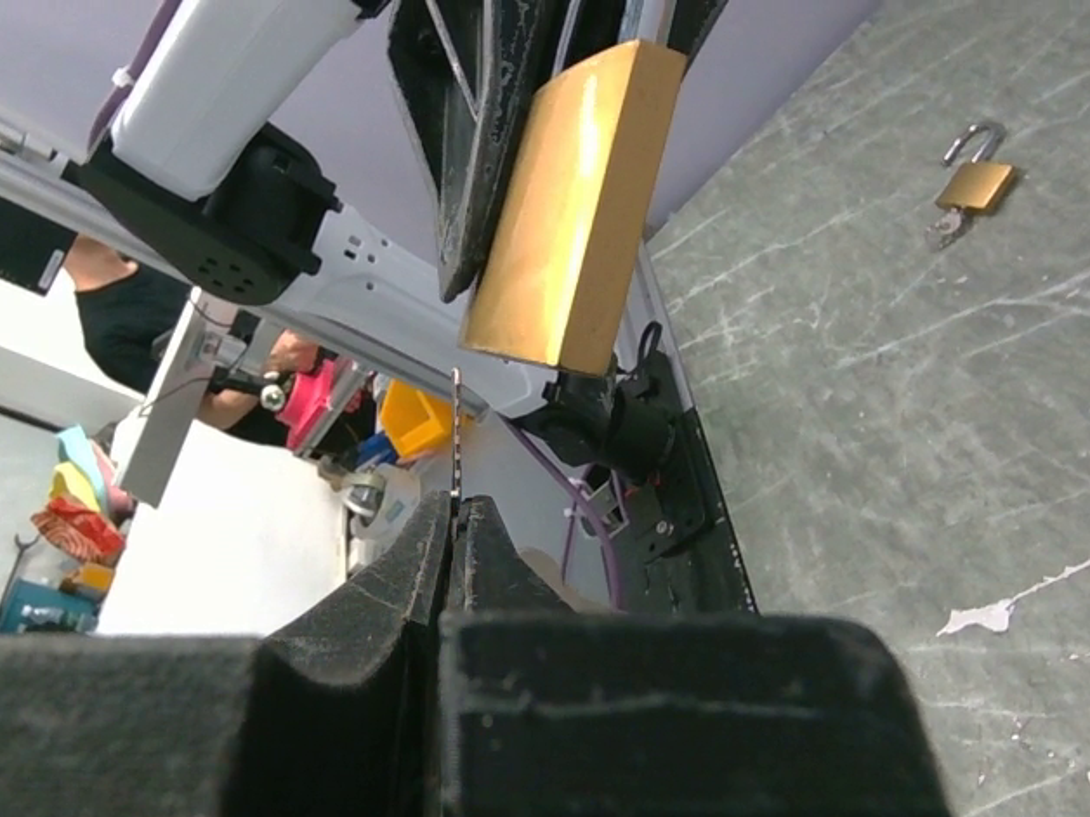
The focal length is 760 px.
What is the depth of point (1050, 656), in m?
0.351
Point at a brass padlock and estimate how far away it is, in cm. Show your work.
Location: (983, 181)
Edges: (930, 238), (1006, 130)
Apparent size = √((1006 − 930)² + (238 − 130)²) = 132 px
Physical size ≈ 8.2 cm
Distance from the camera = focal length × physical size ÷ apparent size = 760 × 8.2 ÷ 132 = 47.2 cm
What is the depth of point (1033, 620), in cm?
36.2
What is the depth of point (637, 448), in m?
0.609
